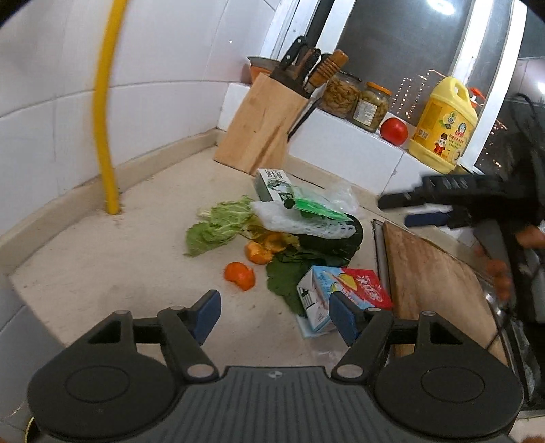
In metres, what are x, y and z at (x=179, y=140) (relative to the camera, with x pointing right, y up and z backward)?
(-0.196, 0.198, -0.473)

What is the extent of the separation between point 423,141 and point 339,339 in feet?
1.574

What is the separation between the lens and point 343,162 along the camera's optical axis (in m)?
0.570

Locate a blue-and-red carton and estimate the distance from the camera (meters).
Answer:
(353,285), 0.283 meters

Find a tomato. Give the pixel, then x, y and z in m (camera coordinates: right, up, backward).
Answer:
(394,131), at (0.282, 0.246, -0.512)

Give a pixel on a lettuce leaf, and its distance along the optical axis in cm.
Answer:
[218,228], 32.4 cm

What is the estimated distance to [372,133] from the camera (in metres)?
0.549

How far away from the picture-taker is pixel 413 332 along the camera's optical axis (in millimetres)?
81

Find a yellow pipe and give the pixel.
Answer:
(100, 119)

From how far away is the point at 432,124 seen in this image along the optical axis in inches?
17.83

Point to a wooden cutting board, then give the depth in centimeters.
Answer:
(436, 282), 39.5 centimeters

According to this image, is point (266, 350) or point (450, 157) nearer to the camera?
point (266, 350)

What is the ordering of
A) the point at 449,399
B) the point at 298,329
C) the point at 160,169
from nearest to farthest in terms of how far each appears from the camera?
1. the point at 449,399
2. the point at 298,329
3. the point at 160,169

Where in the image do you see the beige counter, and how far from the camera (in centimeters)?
(129, 259), 26.3 centimeters

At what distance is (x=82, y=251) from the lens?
0.793 feet

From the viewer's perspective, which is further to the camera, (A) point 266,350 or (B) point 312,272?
(B) point 312,272

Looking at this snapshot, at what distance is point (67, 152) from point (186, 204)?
0.203m

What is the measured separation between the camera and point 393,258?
0.407 metres

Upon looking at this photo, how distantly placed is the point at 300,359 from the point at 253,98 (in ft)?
1.471

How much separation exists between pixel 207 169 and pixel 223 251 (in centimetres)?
23.6

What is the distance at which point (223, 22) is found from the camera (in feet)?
1.193

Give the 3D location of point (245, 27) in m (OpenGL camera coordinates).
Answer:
(-0.068, 0.484, -0.440)

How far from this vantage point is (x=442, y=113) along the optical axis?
0.425 m
